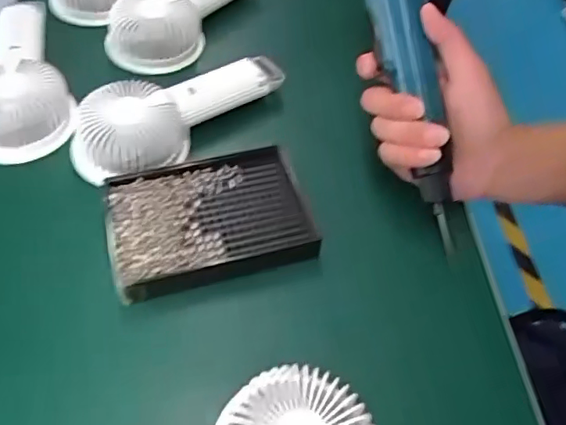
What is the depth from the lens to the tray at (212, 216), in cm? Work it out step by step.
Edges: (106, 248), (303, 198)
Actual size across the view ≈ 14.5 cm
Apparent size = √((303 - 106)² + (248 - 198)²) = 203 px
Focal length ≈ 570 px
Distance = focal length × actual size / apparent size = 570 × 14.5 / 203 = 40.7 cm
